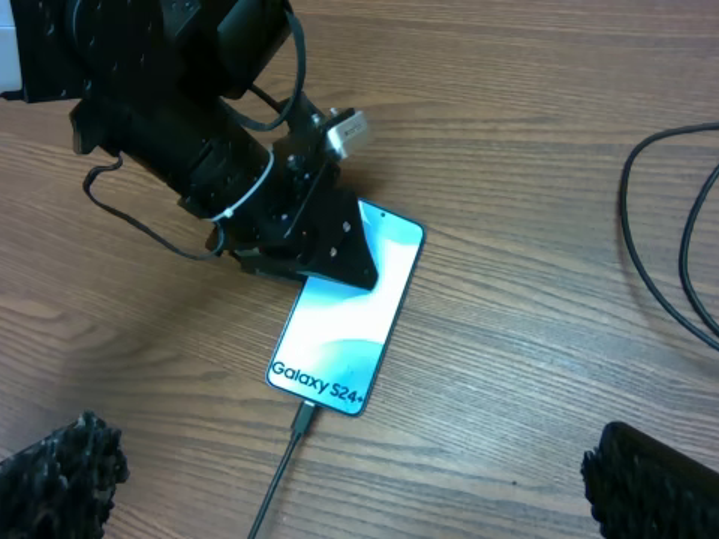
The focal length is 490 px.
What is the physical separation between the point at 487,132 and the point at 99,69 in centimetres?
30.9

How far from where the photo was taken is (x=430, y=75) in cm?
45.2

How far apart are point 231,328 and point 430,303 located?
0.17 meters

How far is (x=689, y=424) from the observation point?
309mm

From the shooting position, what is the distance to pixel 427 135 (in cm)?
42.9

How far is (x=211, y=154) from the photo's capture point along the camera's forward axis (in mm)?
267

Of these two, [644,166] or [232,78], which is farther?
[644,166]

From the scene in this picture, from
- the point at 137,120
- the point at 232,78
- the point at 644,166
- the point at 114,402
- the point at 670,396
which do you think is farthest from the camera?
the point at 114,402

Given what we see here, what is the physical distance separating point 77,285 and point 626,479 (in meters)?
0.49

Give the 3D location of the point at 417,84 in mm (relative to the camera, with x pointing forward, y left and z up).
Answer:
(452, -54, 173)

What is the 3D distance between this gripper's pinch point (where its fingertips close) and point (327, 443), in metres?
0.28

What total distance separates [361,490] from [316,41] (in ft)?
1.40

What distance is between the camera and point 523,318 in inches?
14.00

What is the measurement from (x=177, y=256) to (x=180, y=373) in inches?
4.23

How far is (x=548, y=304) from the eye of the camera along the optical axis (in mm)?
355

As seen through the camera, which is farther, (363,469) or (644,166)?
(644,166)

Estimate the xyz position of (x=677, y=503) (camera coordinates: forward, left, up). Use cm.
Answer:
(7.2, -4.7, -3.5)

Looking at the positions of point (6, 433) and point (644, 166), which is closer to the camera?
point (644, 166)

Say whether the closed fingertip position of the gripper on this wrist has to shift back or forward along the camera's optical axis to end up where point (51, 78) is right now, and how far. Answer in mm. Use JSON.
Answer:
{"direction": "forward", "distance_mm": 98}

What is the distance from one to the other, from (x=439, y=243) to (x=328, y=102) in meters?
0.19

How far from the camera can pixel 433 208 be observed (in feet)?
1.32

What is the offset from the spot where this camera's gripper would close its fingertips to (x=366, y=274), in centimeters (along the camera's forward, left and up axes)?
(26.1, -0.5, 3.1)

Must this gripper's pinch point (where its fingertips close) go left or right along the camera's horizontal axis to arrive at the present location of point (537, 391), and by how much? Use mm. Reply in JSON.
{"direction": "right", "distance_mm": 123}

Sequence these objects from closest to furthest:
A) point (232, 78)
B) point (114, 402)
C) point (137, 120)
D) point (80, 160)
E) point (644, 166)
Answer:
1. point (137, 120)
2. point (232, 78)
3. point (644, 166)
4. point (114, 402)
5. point (80, 160)

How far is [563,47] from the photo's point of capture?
16.93 inches

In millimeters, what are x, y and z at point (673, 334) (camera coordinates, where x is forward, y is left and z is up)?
(329, -215, -45)

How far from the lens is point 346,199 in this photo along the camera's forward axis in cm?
32.2
